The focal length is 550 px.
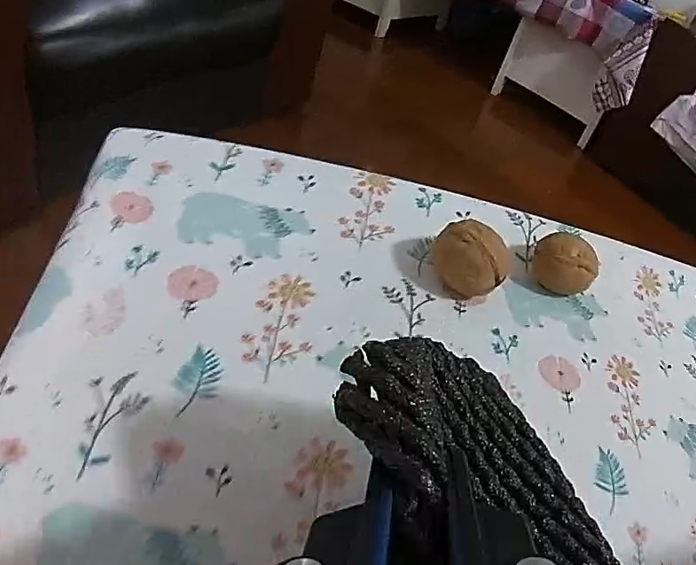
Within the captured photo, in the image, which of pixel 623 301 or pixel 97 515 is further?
pixel 623 301

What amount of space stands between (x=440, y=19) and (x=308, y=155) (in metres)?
1.33

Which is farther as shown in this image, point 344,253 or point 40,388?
point 344,253

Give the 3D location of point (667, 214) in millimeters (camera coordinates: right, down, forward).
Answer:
(946, -224, 1436)

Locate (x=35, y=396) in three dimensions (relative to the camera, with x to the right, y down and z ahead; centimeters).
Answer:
(-11.7, 3.8, 17.5)

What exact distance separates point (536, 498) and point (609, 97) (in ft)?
5.30

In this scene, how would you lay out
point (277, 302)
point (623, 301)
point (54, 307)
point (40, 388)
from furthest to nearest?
point (623, 301), point (277, 302), point (54, 307), point (40, 388)

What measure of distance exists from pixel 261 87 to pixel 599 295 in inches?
41.13

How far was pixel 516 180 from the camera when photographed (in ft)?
4.54

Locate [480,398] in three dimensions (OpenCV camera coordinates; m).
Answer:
(0.031, 0.027, 0.125)

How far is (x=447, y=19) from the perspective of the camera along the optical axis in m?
2.16

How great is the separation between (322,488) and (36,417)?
0.11 meters

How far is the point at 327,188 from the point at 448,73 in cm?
171.1

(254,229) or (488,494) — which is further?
(254,229)

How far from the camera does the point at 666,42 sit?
1243 millimetres

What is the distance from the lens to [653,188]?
144.0 cm

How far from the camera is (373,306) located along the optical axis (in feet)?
0.81

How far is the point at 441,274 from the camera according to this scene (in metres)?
0.26

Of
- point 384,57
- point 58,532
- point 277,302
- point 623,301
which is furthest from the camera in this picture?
point 384,57

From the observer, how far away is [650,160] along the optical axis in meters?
1.42

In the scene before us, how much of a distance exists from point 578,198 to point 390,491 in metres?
1.47

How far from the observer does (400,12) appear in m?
1.93

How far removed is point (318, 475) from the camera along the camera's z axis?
18.4 cm
